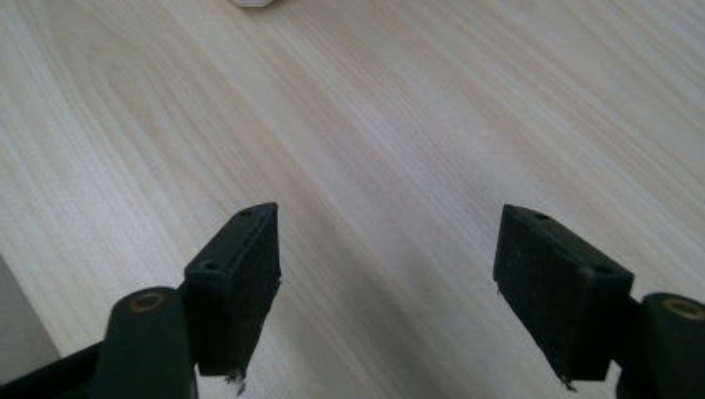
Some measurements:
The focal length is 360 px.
In terms of distance to the camera, between the surface at x=589, y=320 and the surface at x=579, y=137 the larger belongs to the surface at x=579, y=137.
In the comparison between the surface at x=145, y=82 and the surface at x=260, y=369, the closer to the camera is the surface at x=260, y=369.
The range from the camera to the surface at x=50, y=47 is 16 cm.
The surface at x=88, y=178 is at a depth of 14 cm.
distance from the surface at x=88, y=178 to the surface at x=260, y=369 is roughly 10 cm
The distance from the surface at x=145, y=82 to the surface at x=589, y=320 is 17 cm.
The depth at the surface at x=549, y=167 is 15 cm.
